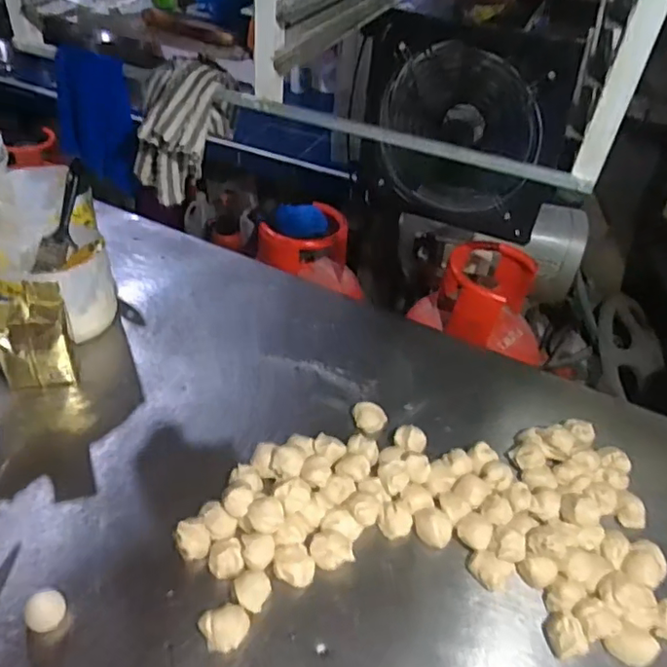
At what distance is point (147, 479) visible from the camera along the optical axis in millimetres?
754

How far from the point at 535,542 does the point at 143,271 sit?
0.792 meters

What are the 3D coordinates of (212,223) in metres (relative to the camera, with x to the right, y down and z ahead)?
(-0.469, -0.427, 2.237)

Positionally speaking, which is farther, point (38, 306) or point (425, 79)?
point (425, 79)

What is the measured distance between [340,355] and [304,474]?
0.254 m

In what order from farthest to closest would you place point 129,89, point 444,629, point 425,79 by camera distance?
1. point 425,79
2. point 129,89
3. point 444,629

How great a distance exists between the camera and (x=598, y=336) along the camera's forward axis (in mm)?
1840

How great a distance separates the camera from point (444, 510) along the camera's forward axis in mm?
730

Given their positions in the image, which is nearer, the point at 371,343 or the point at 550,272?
the point at 371,343

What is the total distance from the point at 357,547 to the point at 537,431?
0.310m

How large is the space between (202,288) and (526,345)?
26.52 inches

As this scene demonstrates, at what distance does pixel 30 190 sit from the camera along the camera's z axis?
1.035m

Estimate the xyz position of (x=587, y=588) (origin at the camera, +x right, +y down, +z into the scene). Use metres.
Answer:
(0.296, 0.297, 0.678)

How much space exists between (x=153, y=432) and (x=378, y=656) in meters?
0.411

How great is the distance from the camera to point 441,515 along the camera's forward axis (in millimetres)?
722

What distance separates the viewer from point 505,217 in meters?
1.032

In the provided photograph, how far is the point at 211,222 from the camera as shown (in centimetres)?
223.5

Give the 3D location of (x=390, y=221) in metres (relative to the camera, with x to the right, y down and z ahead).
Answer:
(0.152, -0.297, 1.536)

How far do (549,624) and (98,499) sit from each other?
0.564 m

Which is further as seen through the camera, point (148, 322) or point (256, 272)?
point (256, 272)

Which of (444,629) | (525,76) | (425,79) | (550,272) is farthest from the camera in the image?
(550,272)

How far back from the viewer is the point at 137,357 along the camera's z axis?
0.915 metres

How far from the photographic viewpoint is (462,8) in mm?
1291
